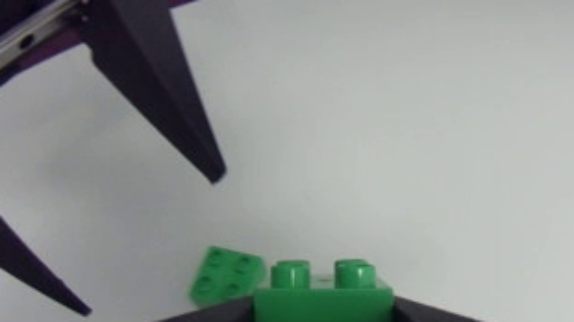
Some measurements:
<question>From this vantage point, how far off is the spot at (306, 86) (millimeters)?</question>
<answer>The camera is 338 millimeters from the spot at (306, 86).</answer>
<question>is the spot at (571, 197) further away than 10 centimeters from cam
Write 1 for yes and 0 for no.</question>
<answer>1</answer>
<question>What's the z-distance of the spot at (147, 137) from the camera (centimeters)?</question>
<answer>The depth is 32.0 centimeters.</answer>
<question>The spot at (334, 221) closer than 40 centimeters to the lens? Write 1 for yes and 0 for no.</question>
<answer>1</answer>
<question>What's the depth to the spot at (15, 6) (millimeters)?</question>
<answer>The spot at (15, 6) sits about 112 millimeters away.</answer>
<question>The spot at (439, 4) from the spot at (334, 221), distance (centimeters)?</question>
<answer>My estimate is 30.2 centimeters.</answer>
